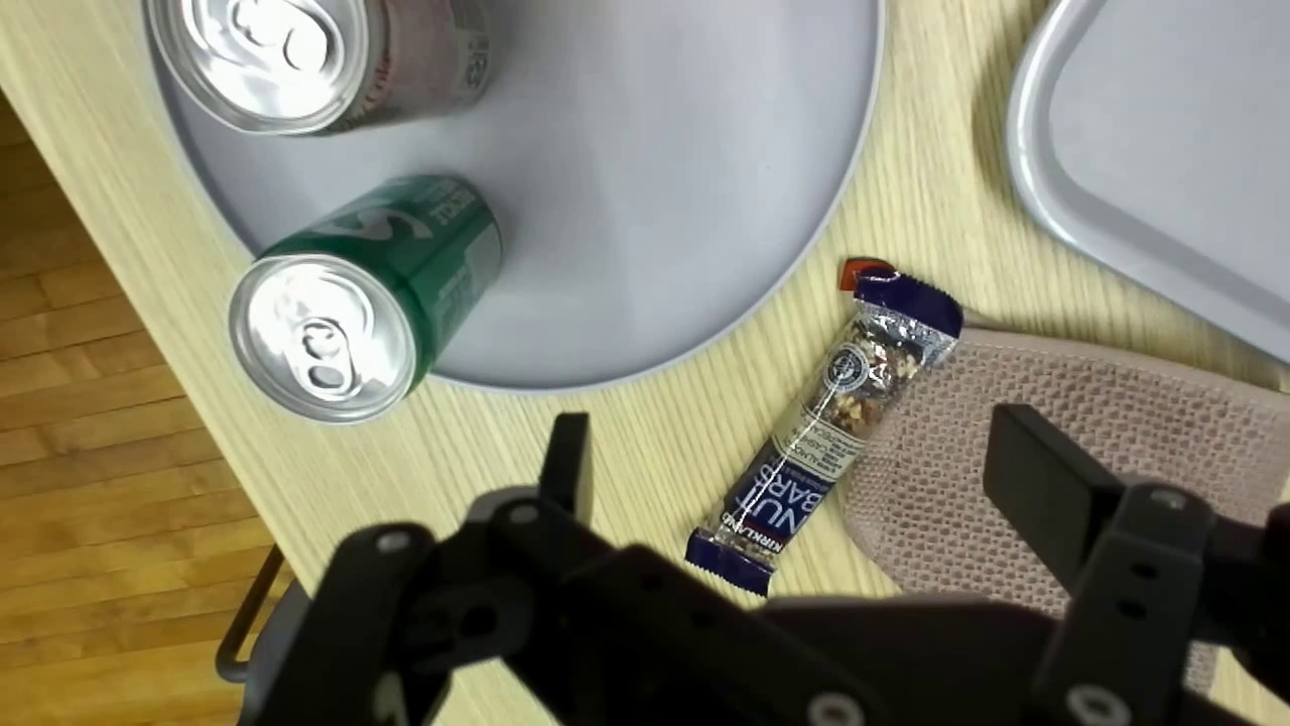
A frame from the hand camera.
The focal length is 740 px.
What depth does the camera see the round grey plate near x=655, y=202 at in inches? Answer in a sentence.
The round grey plate near x=655, y=202 sits about 11.5 in away.
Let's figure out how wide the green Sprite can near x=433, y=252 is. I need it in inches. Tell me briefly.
Close to 2.1 in.
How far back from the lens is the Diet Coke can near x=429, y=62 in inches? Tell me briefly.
Somewhere near 8.3 in.
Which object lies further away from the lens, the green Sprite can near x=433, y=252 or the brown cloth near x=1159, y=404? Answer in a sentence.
The brown cloth is farther.
